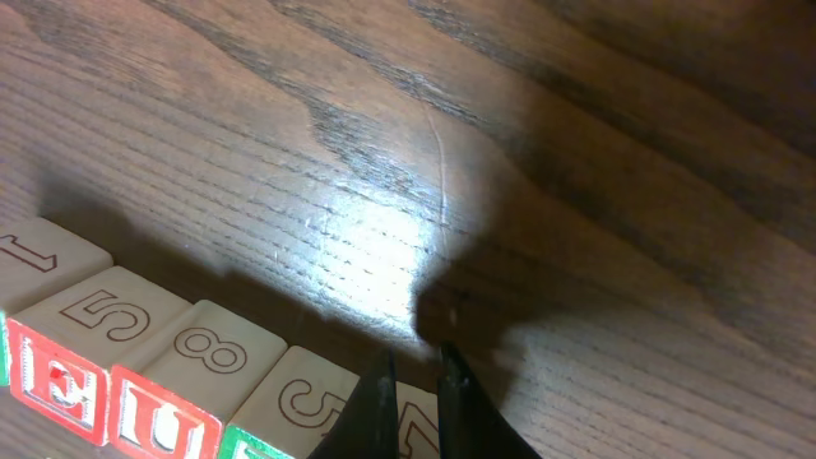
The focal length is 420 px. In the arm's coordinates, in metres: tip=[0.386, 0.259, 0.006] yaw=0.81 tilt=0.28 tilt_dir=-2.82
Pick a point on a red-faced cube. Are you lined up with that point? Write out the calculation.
Red-faced cube: pixel (74, 333)
Going straight down, the gripper lands at: (416, 346)
Gap right in the image ≈ -0.081 m
Gap up in the image ≈ 0.006 m
Image right, in the arm's axes = (cos(yaw), sin(yaw)) = (cos(0.81), sin(0.81)) = (0.689, 0.724)
Image up, in the arm's axes = (-sin(yaw), cos(yaw)) = (-0.724, 0.689)
Move = gap right × image right + gap up × image up = -0.081 × (0.689, 0.724) + 0.006 × (-0.724, 0.689) = (-0.060, -0.055) m
Goal = tip + move = (0.386, 0.259) + (-0.060, -0.055) = (0.326, 0.204) m
Distance to move = √((-0.060)² + (-0.055)²) = 0.081 m
Lined up (within 0.02 m)? 0.081 ≥ 0.02, so no
